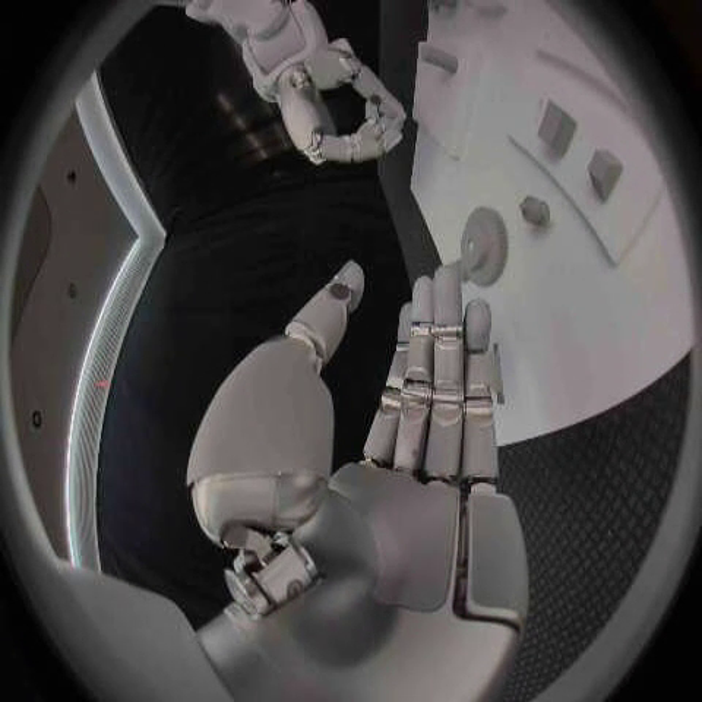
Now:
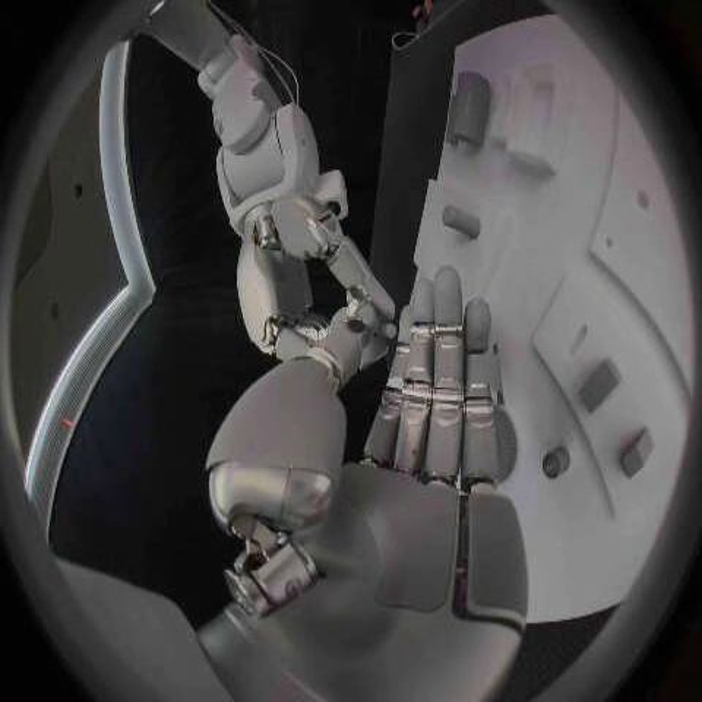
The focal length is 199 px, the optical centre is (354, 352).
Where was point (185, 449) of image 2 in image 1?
[213, 360]
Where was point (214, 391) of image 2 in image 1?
[235, 301]
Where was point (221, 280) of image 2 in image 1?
[229, 201]
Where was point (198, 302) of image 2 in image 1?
[209, 228]
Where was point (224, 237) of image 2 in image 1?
[228, 156]
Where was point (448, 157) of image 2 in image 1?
[433, 21]
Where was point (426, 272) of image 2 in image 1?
[422, 121]
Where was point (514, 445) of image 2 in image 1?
[506, 233]
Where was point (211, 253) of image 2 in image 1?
[215, 178]
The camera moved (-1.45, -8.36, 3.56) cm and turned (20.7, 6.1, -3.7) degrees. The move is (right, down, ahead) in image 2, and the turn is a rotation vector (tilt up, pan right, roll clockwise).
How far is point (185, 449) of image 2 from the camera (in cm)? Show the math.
Same point in image 1: (213, 360)
Lens distortion: too large to triangulate
Depth ≈ 63.1 cm
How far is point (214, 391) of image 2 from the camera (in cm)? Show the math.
Same point in image 1: (235, 301)
Lens distortion: too large to triangulate
Depth ≈ 83.3 cm
